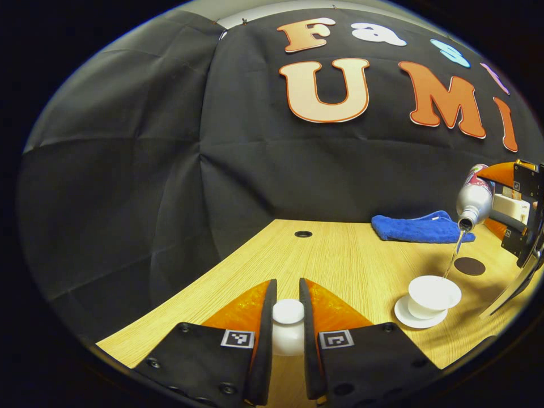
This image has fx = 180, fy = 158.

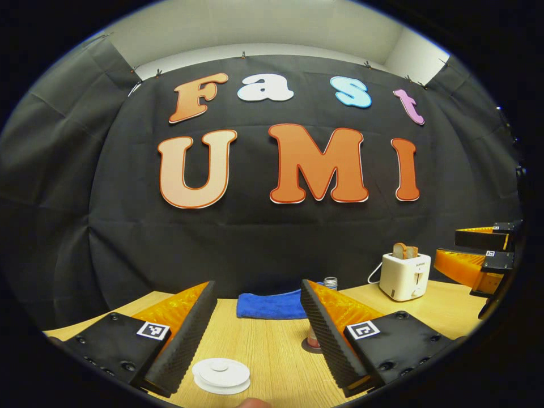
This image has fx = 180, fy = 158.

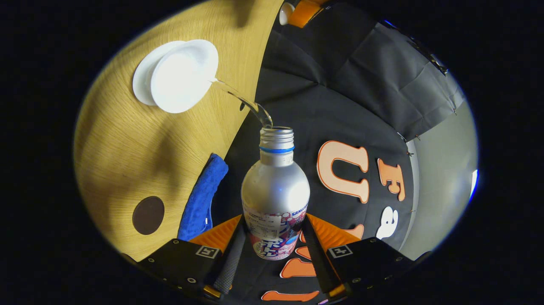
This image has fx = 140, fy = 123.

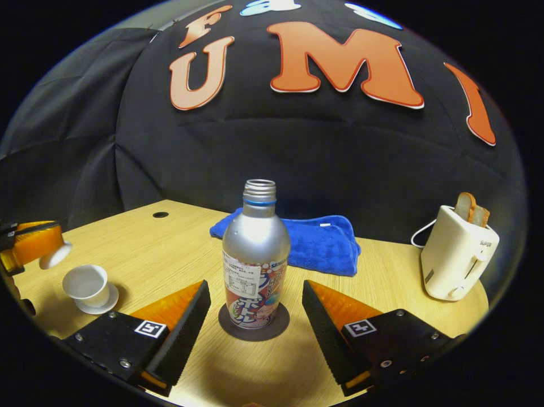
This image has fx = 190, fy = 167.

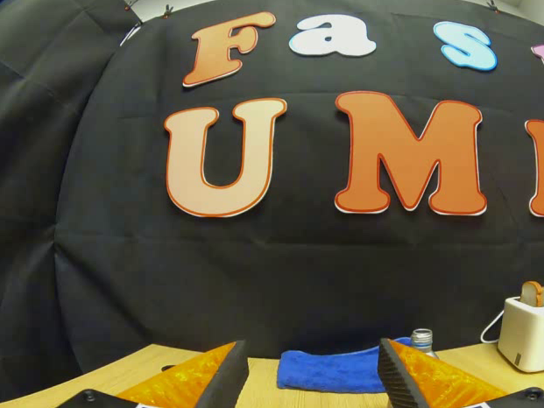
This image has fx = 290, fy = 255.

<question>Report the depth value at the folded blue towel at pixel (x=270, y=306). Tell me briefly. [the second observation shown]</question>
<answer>Around 48.6 centimetres.</answer>
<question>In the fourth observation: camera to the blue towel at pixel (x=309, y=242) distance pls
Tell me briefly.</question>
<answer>Somewhere near 36.5 centimetres.</answer>
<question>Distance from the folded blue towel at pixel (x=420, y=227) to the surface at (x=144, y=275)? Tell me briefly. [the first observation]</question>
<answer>I'd say 85.2 centimetres.</answer>
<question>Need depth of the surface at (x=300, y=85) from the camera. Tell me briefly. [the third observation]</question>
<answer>Estimated at 61.8 centimetres.</answer>
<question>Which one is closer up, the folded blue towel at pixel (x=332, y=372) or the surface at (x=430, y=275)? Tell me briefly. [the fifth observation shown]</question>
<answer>Pretty sure it's the folded blue towel at pixel (x=332, y=372).</answer>
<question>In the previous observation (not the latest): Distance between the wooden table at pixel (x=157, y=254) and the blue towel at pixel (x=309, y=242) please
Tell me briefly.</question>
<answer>Roughly 31.1 centimetres.</answer>
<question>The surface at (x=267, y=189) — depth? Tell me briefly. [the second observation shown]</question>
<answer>Its depth is about 61.0 centimetres.</answer>
